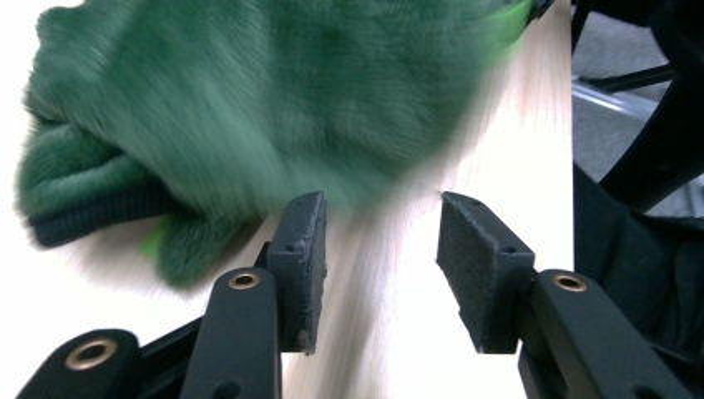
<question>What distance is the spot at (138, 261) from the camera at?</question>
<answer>Maybe 13.5 cm.</answer>
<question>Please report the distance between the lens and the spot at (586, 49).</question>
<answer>119.6 cm from the camera.</answer>
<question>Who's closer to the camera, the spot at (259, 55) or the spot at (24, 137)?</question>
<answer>The spot at (259, 55) is the nearer one.</answer>
